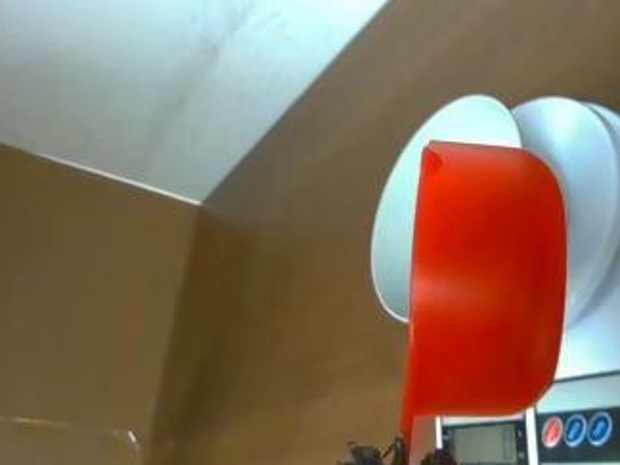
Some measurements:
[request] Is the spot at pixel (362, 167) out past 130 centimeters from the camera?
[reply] No
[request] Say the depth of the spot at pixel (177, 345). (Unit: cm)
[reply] I'd estimate 101.3 centimeters.
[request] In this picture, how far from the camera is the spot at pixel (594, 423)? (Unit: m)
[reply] Roughly 0.261 meters.
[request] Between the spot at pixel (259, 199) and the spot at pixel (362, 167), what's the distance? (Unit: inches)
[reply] ~11.4 inches
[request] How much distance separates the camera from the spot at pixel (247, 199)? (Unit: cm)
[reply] Roughly 91.4 centimeters from the viewpoint.
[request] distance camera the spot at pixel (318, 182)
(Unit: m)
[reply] I'd say 0.695 meters.
